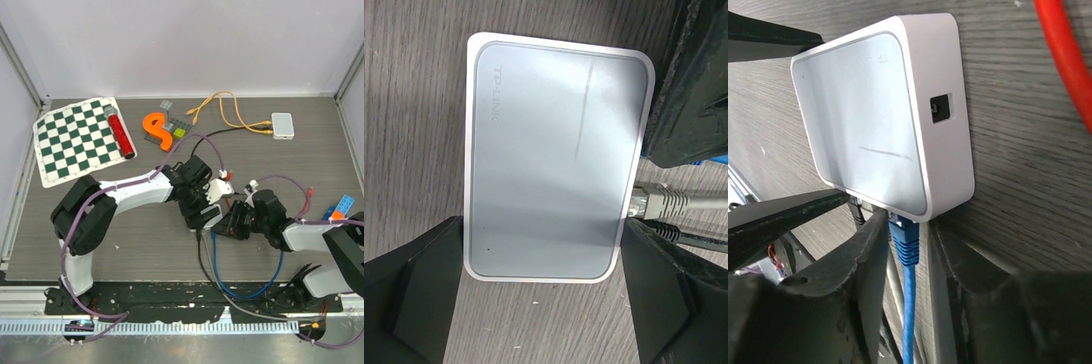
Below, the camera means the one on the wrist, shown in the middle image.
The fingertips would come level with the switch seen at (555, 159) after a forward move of 0.008 m.
